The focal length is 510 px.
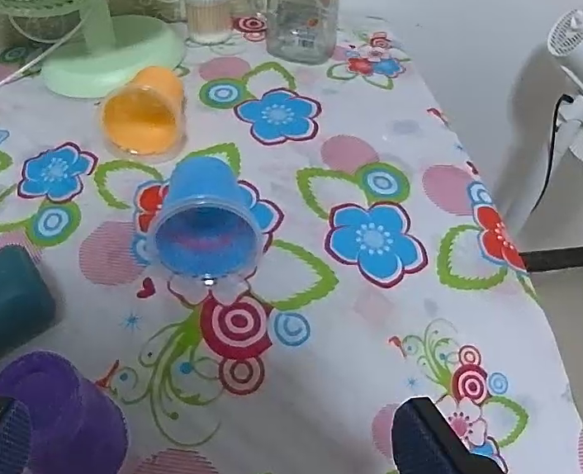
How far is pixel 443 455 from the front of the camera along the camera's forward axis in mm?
90

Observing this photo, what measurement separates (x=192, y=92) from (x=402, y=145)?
226mm

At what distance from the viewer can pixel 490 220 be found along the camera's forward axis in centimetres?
42.9

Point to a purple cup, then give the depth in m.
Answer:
(68, 422), 0.215 m

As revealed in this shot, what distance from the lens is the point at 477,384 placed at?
328 millimetres

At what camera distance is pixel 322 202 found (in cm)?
42.6

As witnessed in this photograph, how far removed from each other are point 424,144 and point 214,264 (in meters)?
0.250

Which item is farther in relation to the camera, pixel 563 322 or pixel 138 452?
pixel 563 322

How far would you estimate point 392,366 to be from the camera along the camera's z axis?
333 mm

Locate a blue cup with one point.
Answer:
[207, 218]

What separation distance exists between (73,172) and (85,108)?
4.11 inches

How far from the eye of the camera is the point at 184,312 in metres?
0.349

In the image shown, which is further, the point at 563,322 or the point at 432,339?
the point at 563,322

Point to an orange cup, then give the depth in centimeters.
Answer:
(143, 111), 44.2 centimeters

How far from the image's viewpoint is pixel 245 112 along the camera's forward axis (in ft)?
1.645

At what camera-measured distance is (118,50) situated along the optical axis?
21.24 inches

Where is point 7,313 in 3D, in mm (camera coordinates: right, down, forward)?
(-184, 49, 293)

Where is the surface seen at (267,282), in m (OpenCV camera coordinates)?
(-0.017, 0.033, 0.371)

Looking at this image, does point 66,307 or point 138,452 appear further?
point 66,307

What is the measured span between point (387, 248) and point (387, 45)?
0.336m
